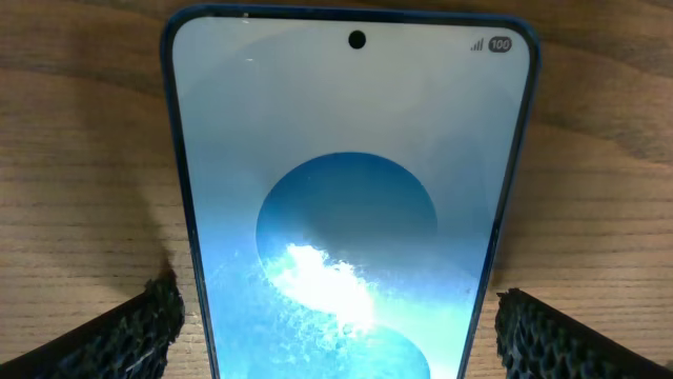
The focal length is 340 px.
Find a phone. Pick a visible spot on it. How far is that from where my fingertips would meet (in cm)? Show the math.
Where the fingertips would meet: pixel (335, 311), depth: about 9.5 cm
Phone: pixel (349, 111), depth: about 7.7 cm
Ahead = object depth - fingertip depth = 7.7 - 9.5 = -1.8 cm
Right of the fingertips: about 0.3 cm
Down from the fingertips: about -5.1 cm
Straight-line distance = sqrt(ahead^2 + right^2 + down^2) = sqrt((-1.8)^2 + 0.3^2 + (-5.1)^2) = 5.4 cm
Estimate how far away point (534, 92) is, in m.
0.080
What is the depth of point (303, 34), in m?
0.071
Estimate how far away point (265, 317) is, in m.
0.096
